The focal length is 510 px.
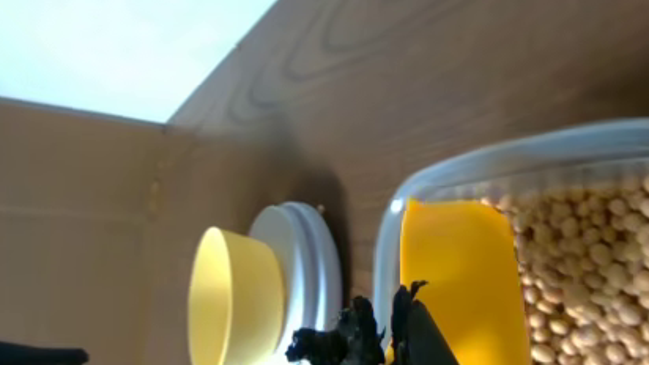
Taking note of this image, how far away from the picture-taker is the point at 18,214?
1.066 meters

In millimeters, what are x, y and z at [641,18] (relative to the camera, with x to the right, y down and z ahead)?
(135, -70, 203)

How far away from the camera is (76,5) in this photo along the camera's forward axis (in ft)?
2.208

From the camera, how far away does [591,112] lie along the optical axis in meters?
0.221

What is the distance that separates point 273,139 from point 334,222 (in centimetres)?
18.0

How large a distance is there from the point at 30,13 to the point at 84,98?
37.6 cm

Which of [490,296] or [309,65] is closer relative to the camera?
[490,296]

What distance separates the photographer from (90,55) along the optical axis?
837mm

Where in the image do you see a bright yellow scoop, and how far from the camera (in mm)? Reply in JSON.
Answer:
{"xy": [462, 294], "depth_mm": 134}

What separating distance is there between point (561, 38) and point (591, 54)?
0.020 m

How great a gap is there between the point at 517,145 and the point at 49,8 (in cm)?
70.5

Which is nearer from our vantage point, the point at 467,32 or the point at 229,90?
the point at 467,32

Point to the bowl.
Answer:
[226,309]

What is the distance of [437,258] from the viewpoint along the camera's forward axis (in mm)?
139

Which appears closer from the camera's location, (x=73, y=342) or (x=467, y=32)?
(x=467, y=32)

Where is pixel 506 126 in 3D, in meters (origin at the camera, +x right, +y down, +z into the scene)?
(0.098, -0.030, 0.266)

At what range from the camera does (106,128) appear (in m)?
1.163

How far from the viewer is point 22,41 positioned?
0.803 meters

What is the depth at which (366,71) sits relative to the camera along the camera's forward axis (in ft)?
1.331
